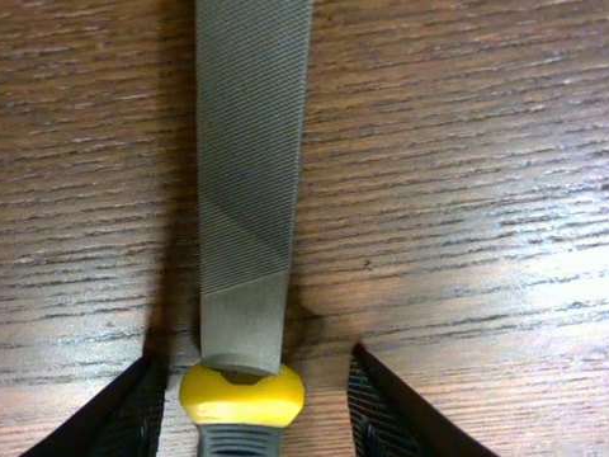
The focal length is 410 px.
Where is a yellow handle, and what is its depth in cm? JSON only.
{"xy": [220, 401], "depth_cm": 7.9}
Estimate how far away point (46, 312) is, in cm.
8.6
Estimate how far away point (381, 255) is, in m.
0.08
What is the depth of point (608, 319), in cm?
8.7
